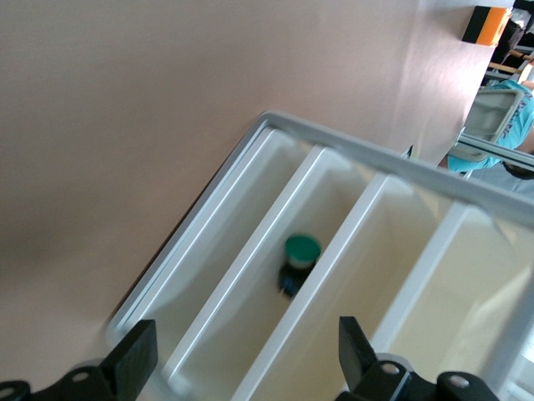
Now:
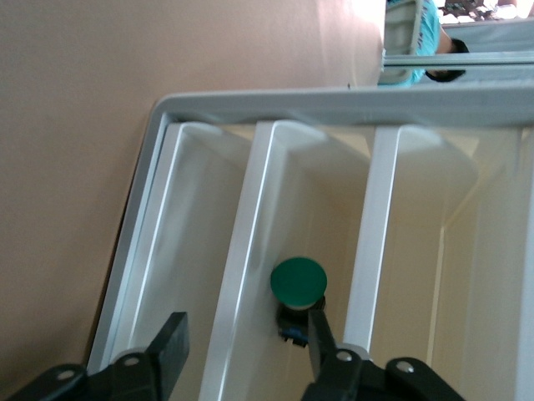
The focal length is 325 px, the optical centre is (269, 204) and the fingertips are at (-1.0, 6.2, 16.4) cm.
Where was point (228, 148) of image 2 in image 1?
[293, 154]
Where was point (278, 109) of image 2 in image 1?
[333, 142]
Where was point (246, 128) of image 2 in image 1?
[309, 146]
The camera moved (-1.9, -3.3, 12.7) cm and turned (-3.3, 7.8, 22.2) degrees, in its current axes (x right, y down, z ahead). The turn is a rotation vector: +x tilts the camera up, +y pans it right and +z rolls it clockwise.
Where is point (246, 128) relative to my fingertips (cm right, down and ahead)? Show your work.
Same point in image 1: (309, 146)
Lens distortion: small
Without the rotation = (309, 146) rotated by (3.3, -7.8, -22.2) degrees = (237, 125)
Shift in x = 237 - 246 = -9 px, too small to triangulate
Estimated depth ≈ 21.1 cm
Right of the camera = (x - centre x) · depth / focal length = (246 - 269) · 21.1 / 325 = -1.5 cm
Down from the camera = (y - centre y) · depth / focal length = (128 - 204) · 21.1 / 325 = -4.9 cm
Offset = (right, down, depth) - fingertips = (-1.5, -4.9, 21.1) - (-1.0, 6.2, 16.4) = (-0.5, -11.1, 4.7) cm
Would closing now pinch that exact spot? no
